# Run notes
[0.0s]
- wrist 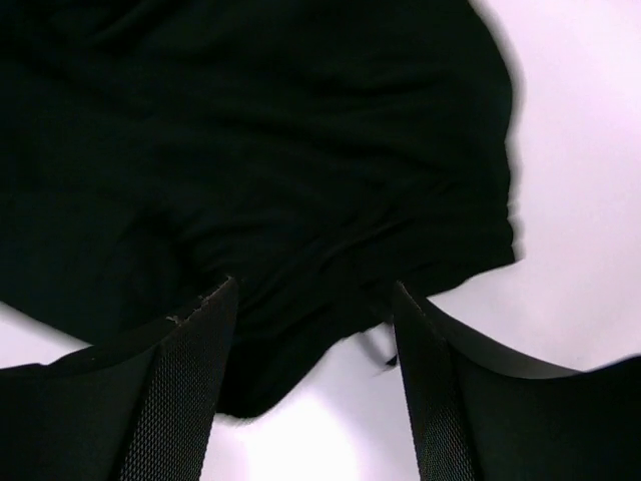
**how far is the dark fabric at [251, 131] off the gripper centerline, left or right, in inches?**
left 2.0

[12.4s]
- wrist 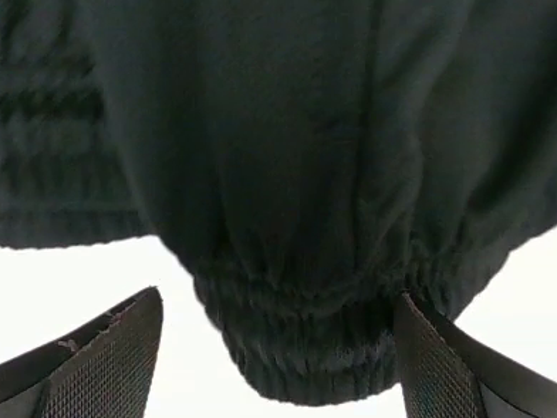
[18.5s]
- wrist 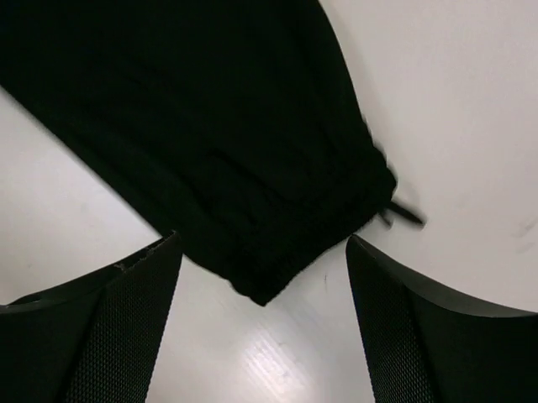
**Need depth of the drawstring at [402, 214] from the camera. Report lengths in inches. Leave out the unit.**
11.7

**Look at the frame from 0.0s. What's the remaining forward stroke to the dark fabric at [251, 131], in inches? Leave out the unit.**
6.4

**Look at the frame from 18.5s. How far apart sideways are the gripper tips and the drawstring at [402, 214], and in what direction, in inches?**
right 4.7

